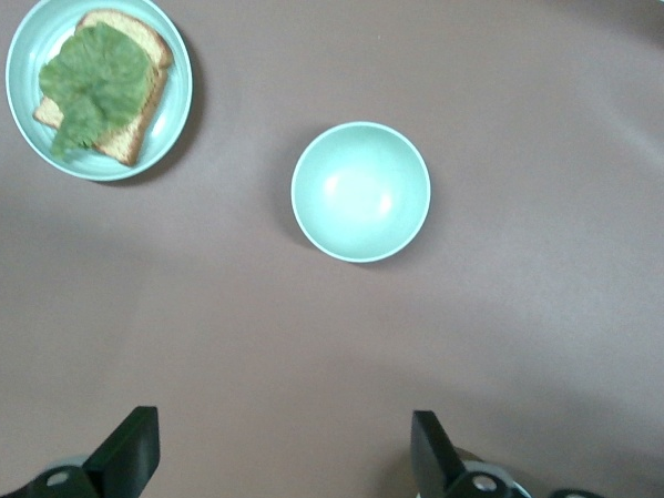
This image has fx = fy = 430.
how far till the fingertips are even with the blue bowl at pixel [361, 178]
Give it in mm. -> Still 310 mm.
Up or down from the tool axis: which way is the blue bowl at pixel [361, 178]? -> It's up.
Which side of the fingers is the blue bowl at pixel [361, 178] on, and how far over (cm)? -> Something like 6.2 cm right.
